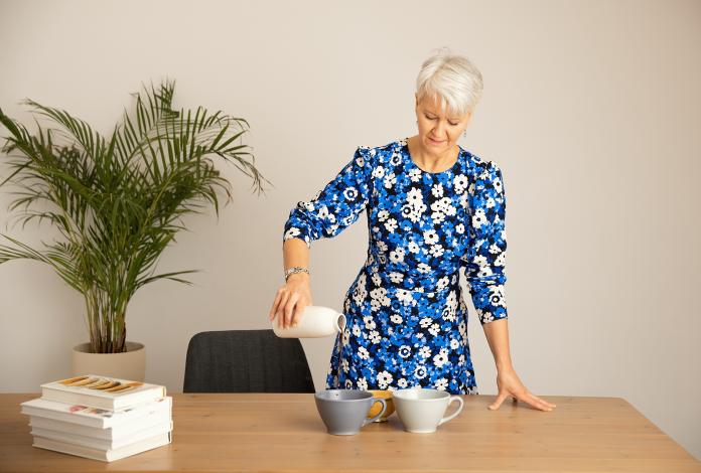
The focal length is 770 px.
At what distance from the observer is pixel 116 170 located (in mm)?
3512

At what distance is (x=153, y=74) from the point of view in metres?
3.79

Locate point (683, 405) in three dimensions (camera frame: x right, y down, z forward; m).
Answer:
(1.65, 0.84, 3.82)

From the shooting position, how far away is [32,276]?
3875 millimetres

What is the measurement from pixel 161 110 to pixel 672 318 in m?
2.69

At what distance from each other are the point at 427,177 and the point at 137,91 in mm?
2146

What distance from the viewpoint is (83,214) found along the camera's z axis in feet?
11.4

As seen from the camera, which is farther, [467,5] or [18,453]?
[467,5]

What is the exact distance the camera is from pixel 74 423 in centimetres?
151

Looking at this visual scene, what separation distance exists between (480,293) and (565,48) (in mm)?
2064

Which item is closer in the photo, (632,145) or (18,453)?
(18,453)

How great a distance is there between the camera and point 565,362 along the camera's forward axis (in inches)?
151

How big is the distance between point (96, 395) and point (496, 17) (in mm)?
2851

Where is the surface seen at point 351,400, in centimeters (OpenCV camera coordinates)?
(0, 35, 164)

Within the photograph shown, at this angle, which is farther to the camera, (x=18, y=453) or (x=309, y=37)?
(x=309, y=37)

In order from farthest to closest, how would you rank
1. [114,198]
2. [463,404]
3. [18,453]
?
[114,198], [463,404], [18,453]

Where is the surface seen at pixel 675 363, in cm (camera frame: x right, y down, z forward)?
(161, 63, 381)

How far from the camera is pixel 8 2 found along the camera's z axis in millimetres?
3768

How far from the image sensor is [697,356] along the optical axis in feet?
12.5

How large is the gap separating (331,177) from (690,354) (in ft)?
6.48

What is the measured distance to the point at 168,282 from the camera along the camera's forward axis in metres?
3.90

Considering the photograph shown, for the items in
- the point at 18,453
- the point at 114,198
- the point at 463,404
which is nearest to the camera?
the point at 18,453

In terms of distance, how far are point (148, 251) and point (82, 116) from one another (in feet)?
2.92
